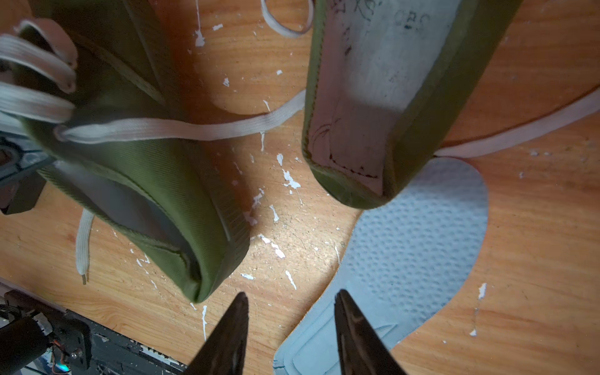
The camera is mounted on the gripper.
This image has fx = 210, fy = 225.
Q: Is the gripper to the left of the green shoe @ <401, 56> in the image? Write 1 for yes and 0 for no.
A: 1
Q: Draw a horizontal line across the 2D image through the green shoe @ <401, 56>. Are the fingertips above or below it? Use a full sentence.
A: The fingertips appear below the green shoe @ <401, 56> in the 2D image.
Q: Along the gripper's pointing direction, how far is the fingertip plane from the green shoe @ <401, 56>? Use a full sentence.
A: The axial distance from the jaws to the green shoe @ <401, 56> is 9.2 centimetres.
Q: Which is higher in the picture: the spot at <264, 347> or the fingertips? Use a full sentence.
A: The fingertips are higher in the picture.
